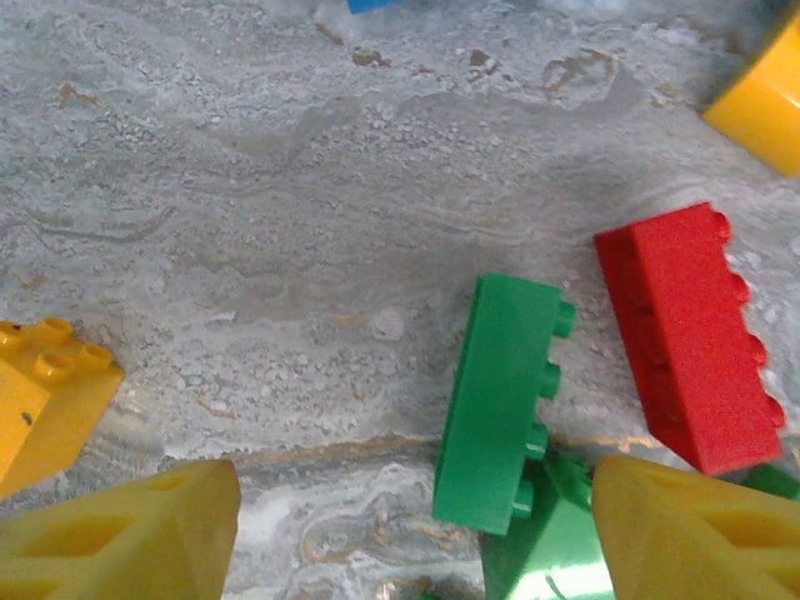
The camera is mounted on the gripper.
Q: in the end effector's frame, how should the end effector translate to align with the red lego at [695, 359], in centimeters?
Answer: right: 6.7; up: 0.9
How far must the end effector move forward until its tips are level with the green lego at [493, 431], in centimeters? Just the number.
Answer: 2.7
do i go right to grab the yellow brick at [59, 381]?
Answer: no
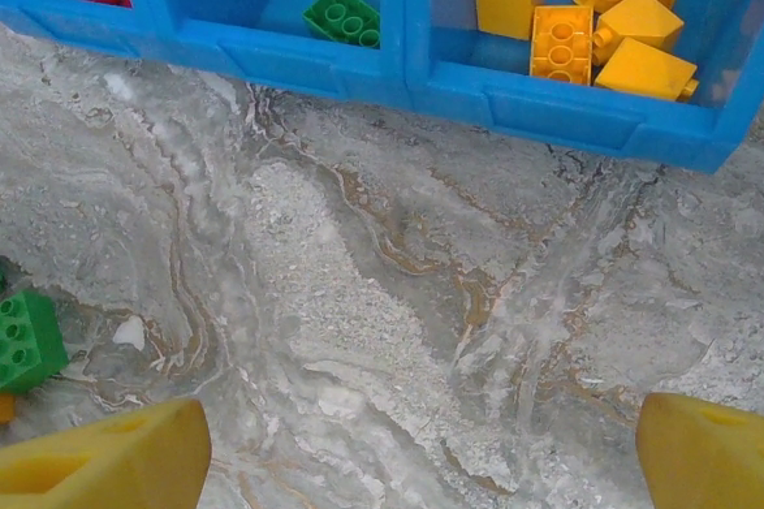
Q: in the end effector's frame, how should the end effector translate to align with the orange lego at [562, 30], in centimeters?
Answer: right: 7.9; up: 5.2
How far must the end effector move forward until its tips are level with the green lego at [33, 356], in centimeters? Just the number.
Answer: 15.2
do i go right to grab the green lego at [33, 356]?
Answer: no
